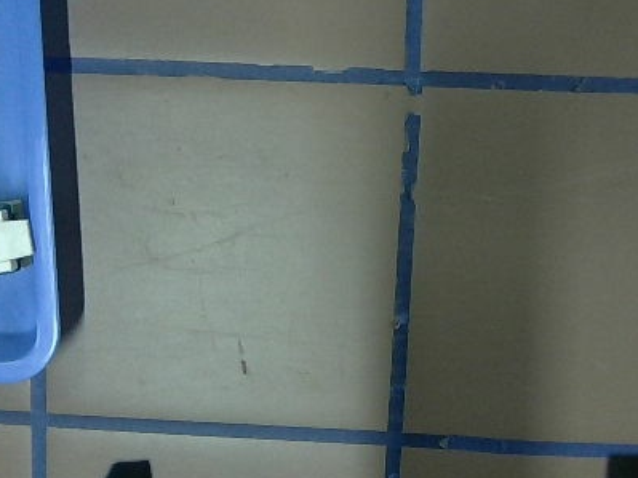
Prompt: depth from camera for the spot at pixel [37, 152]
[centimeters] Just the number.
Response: 43.4

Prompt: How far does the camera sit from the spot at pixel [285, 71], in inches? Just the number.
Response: 17.2

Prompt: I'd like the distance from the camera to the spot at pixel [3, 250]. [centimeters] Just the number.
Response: 43.5

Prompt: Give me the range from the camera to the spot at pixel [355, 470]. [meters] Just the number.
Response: 0.479

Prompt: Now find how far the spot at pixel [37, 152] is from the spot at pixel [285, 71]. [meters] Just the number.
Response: 0.154

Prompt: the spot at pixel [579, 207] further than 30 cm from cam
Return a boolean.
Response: True

